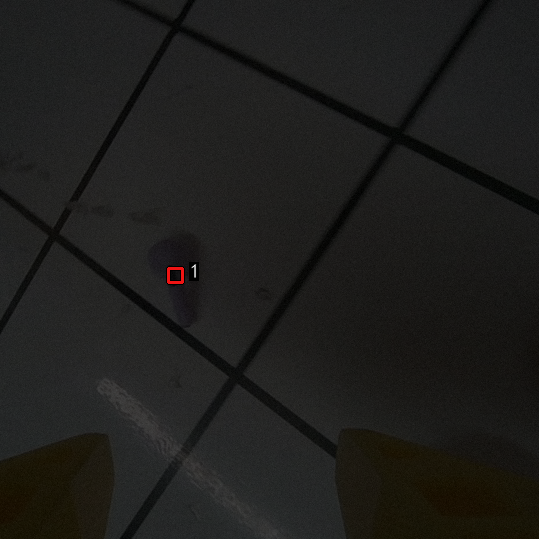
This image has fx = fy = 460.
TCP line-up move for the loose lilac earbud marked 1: Left 1.6 cm and up 0.0 cm
